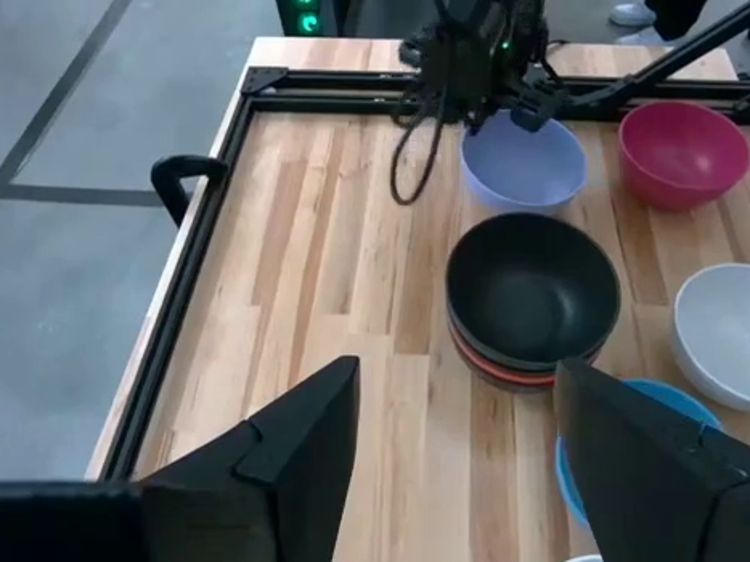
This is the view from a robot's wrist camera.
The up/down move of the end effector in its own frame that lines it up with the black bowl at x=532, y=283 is 4.4 inches down.
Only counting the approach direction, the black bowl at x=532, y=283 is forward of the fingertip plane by 15.4 inches.
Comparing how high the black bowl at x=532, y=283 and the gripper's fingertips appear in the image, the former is higher.
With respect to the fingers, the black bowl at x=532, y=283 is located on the right.
